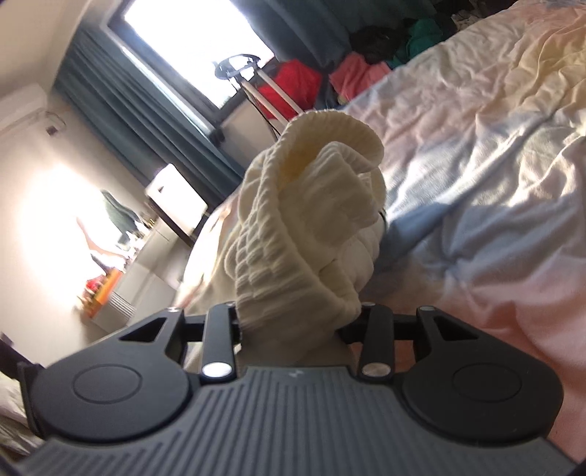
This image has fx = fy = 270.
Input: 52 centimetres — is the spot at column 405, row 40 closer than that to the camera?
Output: No.
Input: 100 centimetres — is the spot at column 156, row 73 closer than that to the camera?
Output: No.
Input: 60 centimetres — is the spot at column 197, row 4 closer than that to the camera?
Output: No.
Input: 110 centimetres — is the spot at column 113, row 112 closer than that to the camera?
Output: No.
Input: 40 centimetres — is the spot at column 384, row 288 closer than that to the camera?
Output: Yes.
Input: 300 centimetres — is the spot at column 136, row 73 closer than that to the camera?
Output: Yes.
